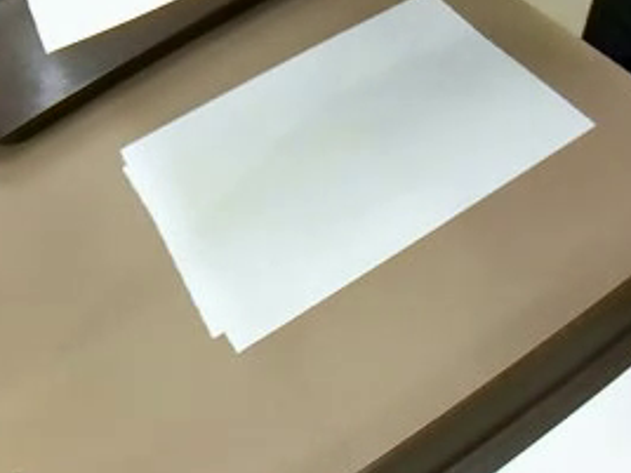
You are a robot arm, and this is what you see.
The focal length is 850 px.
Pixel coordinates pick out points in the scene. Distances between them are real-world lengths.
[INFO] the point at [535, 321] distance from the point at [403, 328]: 8 centimeters
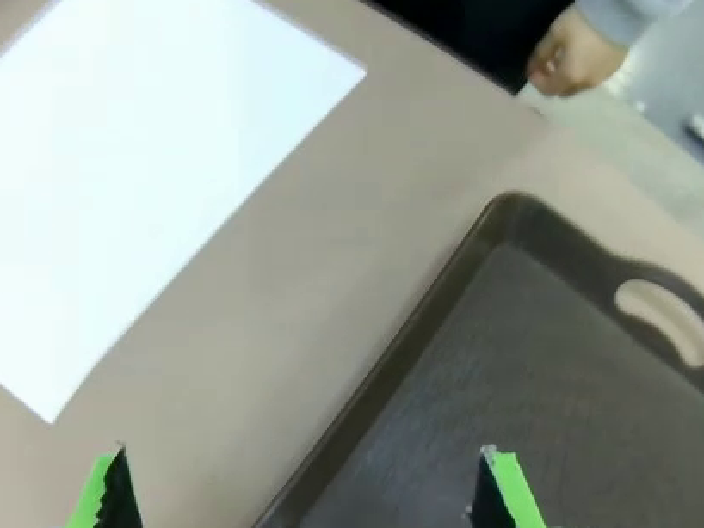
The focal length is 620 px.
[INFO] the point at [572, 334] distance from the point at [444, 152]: 15 centimeters
